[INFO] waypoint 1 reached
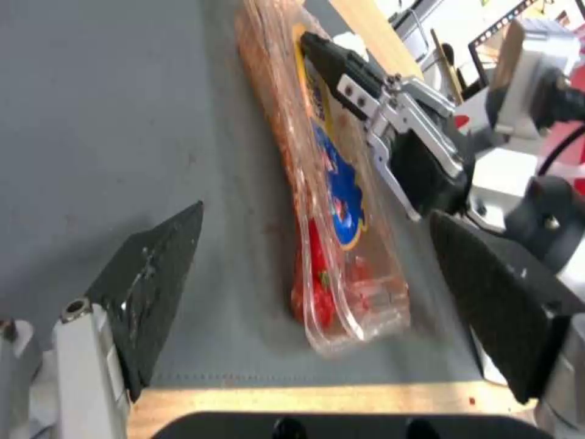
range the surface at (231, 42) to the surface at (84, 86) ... 12cm
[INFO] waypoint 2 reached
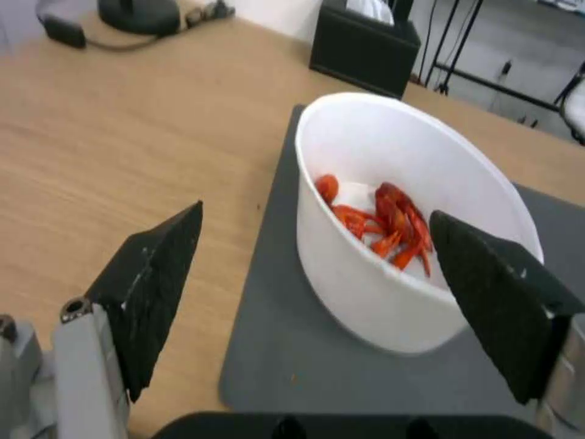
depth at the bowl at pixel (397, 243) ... 33cm
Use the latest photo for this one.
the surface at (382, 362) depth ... 27cm
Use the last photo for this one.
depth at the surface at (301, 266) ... 31cm
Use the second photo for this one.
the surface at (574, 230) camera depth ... 47cm
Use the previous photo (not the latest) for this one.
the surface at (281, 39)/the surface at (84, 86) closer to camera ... the surface at (84, 86)
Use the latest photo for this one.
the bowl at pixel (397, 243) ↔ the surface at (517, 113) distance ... 329cm
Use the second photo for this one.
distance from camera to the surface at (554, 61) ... 260cm
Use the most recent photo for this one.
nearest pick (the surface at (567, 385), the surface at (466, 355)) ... the surface at (567, 385)
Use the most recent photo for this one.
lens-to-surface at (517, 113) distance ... 279cm
